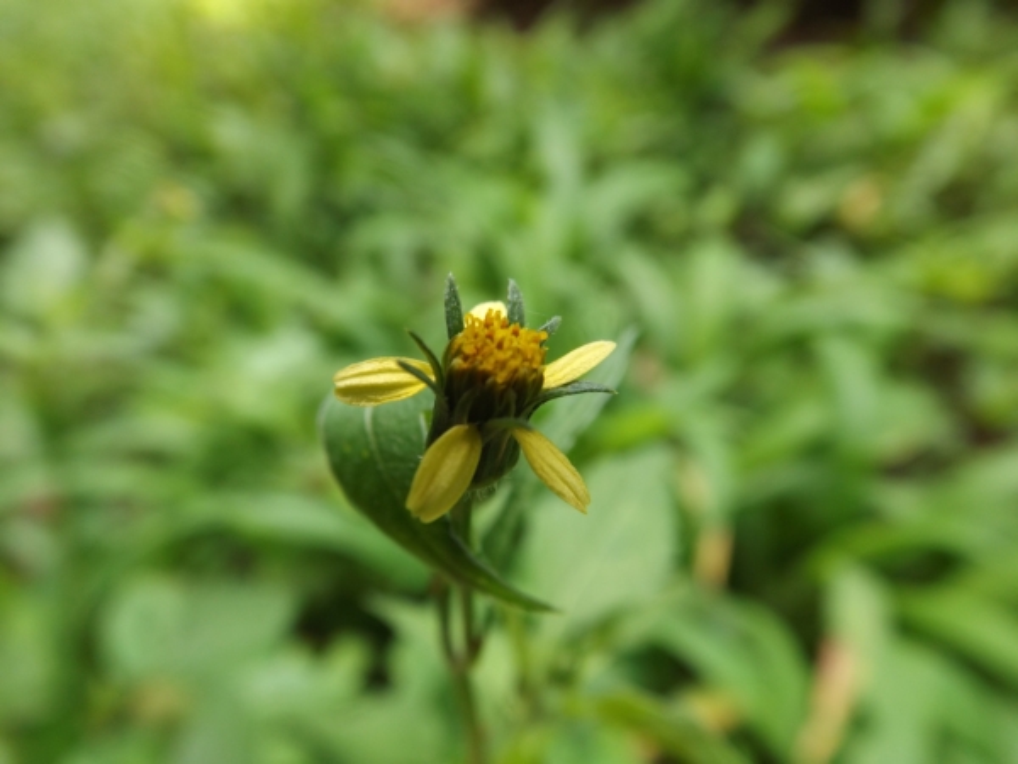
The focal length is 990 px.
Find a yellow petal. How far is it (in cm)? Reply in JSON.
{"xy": [445, 472], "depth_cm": 7.1}
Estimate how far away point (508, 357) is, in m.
0.07
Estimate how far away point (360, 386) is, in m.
0.07
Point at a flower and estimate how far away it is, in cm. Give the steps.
Location: (482, 401)
Edge pixels: (343, 401), (608, 387)
Apparent size = √((608 - 343)² + (401 - 387)²) = 265 px
Real size ≈ 2.0 cm
Distance from the camera = focal length × real size / apparent size = 990 × 2.0 / 265 = 7.5 cm
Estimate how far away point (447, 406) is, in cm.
7.6
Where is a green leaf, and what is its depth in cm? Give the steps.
Location: (387, 483)
Edge pixels: (330, 398), (536, 610)
Apparent size = √((536 - 330)² + (610 - 398)²) = 296 px
Real size ≈ 2.3 cm
Distance from the camera = focal length × real size / apparent size = 990 × 2.3 / 296 = 7.7 cm
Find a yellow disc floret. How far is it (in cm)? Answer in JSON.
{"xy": [499, 350], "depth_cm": 7.5}
